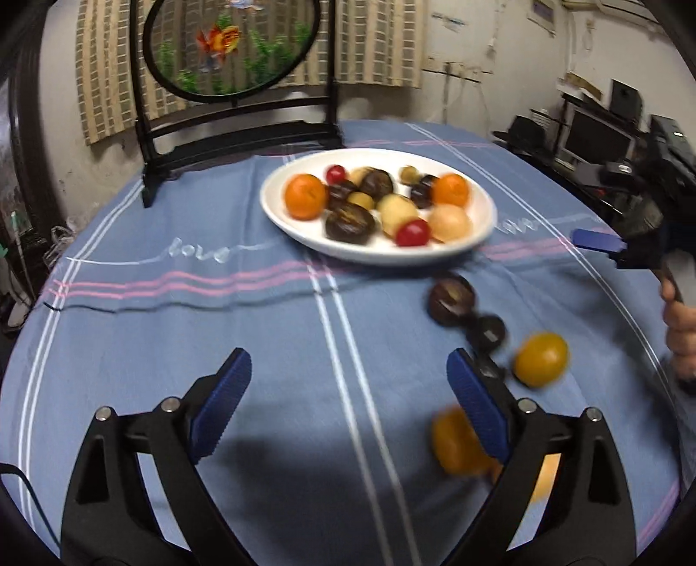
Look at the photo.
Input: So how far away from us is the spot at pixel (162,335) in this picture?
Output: 16.5 cm
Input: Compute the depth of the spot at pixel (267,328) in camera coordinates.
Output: 18.1 cm
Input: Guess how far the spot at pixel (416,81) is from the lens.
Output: 80.8 cm
